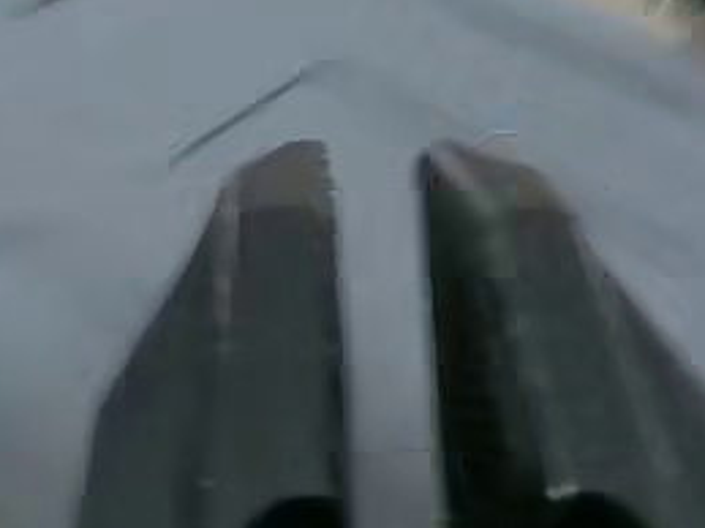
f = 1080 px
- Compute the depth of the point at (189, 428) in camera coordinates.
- ~6.3 centimetres
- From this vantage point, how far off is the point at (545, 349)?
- ~6.6 centimetres
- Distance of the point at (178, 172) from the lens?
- ~14.3 centimetres
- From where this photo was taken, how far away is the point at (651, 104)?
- ~15.5 centimetres
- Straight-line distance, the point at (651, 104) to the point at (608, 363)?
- ~9.7 centimetres
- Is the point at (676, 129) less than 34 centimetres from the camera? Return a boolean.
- true
